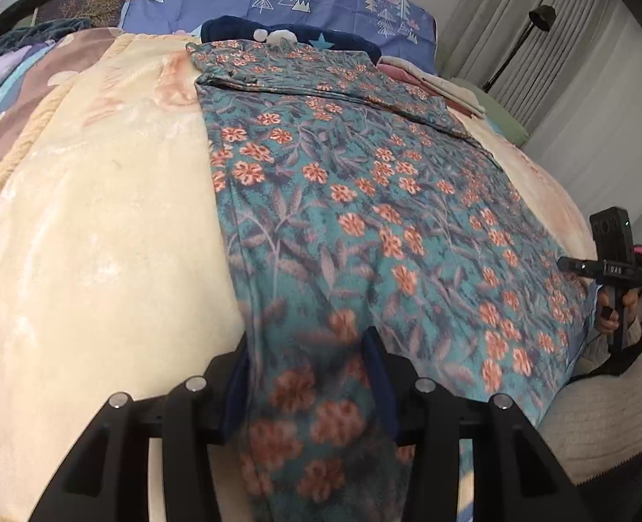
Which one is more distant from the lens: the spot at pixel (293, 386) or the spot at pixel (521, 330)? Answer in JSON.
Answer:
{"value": "spot at pixel (521, 330)"}
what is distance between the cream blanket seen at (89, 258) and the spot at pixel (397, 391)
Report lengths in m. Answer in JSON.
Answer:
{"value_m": 0.143}
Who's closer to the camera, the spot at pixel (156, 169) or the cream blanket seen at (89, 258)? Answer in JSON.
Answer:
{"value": "cream blanket seen at (89, 258)"}
